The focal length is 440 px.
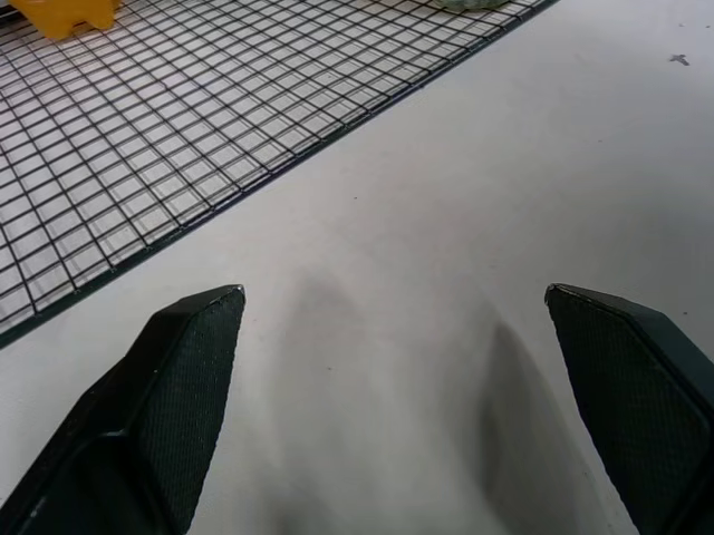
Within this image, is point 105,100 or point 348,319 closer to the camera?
point 348,319

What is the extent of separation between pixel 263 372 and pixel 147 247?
6.5 cm

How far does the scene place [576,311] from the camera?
89 millimetres

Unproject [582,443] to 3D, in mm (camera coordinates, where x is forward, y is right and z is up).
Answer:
(94, 49, -38)

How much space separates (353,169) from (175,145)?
75 mm

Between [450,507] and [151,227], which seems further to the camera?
[151,227]

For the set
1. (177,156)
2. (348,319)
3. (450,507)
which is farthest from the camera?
(177,156)

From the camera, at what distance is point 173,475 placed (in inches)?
2.62

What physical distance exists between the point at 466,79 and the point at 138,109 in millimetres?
144

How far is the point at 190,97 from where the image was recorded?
0.647 ft

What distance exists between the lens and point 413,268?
0.423 ft

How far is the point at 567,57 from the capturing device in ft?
0.61

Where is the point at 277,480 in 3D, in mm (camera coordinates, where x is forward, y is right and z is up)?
(98, -18, -48)

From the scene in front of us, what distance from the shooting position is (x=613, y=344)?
7.6cm

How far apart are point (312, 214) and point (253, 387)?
0.199 feet

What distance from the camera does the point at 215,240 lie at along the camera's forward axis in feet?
0.47

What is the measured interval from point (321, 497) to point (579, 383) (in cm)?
5.9

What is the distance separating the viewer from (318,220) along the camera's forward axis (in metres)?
0.14

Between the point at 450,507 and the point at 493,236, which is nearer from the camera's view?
the point at 450,507

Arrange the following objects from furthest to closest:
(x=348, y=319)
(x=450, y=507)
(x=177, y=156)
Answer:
(x=177, y=156) → (x=348, y=319) → (x=450, y=507)

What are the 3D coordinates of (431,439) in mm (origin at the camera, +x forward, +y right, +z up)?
(99, 17, -39)

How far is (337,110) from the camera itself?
17.9 cm

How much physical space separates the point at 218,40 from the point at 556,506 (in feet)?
0.80
